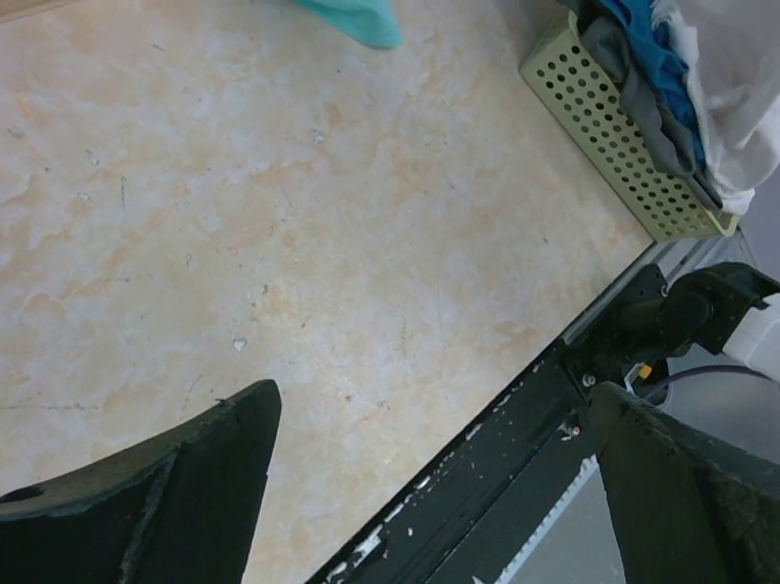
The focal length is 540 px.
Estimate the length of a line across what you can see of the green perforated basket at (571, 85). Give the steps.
Physical size ~ 27.7 cm
Opposite edges: (542, 38), (703, 237)
Apparent size = sqrt((703 - 542)**2 + (237 - 38)**2) = 256 px
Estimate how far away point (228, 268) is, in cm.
36.7
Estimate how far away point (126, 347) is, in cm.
32.9
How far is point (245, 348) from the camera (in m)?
0.37
